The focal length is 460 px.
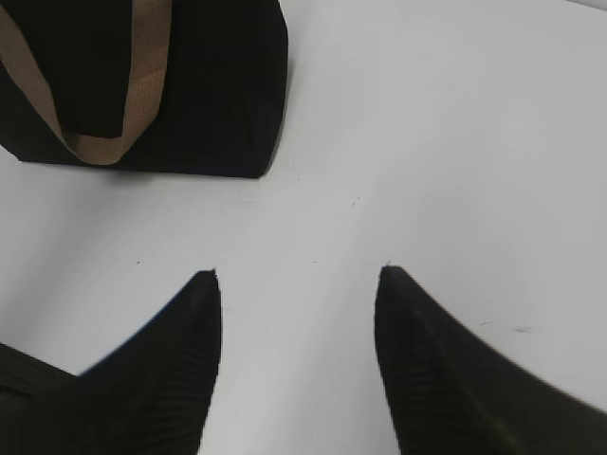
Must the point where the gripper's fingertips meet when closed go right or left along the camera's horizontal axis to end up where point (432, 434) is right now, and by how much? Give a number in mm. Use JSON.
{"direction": "right", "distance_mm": 23}

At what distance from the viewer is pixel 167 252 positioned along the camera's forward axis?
1.368ft

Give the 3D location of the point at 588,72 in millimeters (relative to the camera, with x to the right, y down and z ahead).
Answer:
(300, -146, 497)

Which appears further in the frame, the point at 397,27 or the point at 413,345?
the point at 397,27

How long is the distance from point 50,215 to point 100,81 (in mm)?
153

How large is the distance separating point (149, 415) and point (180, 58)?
31.4cm

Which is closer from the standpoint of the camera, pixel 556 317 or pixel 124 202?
pixel 556 317

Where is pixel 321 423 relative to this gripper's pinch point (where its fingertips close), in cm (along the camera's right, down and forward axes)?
(1.4, 13.7, 23.6)

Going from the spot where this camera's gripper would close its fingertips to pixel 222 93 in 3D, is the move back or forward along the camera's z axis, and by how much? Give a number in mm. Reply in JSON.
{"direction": "forward", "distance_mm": 233}

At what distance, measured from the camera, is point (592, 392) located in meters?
0.364

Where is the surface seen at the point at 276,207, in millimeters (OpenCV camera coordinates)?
(-27, -3, 435)

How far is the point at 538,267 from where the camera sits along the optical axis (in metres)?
0.407

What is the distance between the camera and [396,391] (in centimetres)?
10.4

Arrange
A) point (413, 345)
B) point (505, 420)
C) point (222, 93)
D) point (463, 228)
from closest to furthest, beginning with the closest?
point (505, 420)
point (413, 345)
point (222, 93)
point (463, 228)

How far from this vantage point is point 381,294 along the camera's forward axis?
11.4cm

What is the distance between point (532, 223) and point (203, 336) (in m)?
0.398

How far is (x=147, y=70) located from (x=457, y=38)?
1.134 ft

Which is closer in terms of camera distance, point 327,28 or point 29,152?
point 29,152

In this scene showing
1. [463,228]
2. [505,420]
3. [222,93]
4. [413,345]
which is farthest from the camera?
[463,228]

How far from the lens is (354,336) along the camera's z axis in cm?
38.3

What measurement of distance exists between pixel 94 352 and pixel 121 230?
4.21 inches

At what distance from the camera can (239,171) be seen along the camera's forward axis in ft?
1.428

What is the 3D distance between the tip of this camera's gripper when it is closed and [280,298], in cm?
28.2

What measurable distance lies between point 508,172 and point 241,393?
314 mm

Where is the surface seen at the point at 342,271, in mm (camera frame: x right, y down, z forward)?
(33, 54, 408)

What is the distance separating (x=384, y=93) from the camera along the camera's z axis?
1.607 ft

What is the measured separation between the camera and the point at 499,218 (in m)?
0.427
